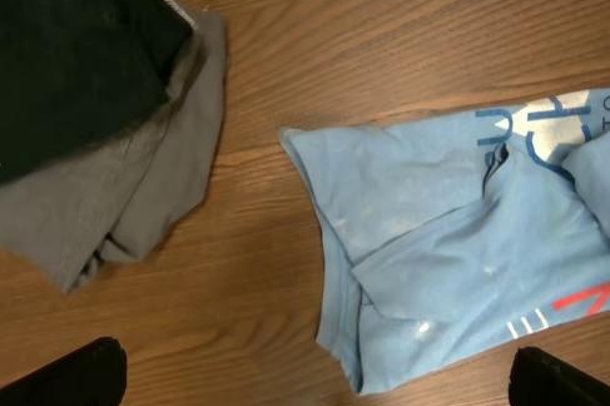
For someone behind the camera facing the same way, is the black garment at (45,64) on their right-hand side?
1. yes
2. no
2.
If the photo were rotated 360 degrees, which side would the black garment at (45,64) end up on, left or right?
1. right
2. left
2.
